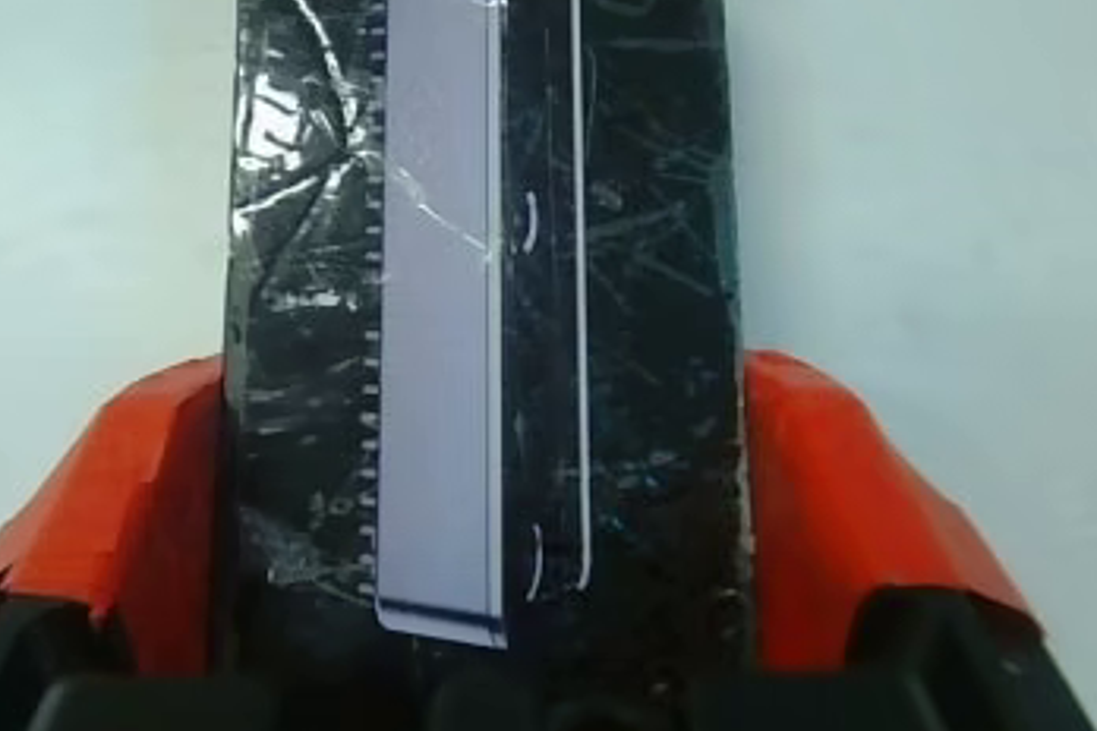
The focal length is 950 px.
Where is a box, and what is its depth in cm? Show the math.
Position in the image: (490, 455)
Edge pixels: (235, 224), (733, 229)
Size in pixels = √((733 − 235)² + (229 − 224)²) = 498 px
Actual size ≈ 5.6 cm
Distance = focal length × actual size / size in pixels = 950 × 5.6 / 498 = 10.7 cm
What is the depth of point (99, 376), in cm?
12.2
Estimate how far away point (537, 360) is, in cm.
10.2
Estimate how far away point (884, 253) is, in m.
0.137
